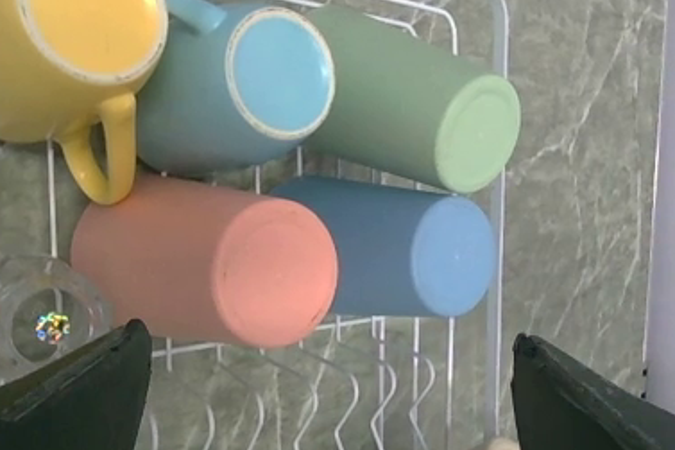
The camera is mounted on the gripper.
Query: Euclidean distance, fingertips → the salmon cup at (208,264)? I need it in centimeters. Round it. Just the number.
Result: 13
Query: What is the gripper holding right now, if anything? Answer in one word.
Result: Nothing
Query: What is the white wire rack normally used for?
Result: It is normally used for holding dishes while they drain and dry.
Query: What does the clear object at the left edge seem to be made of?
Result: It seems to be made of clear glass or plastic.
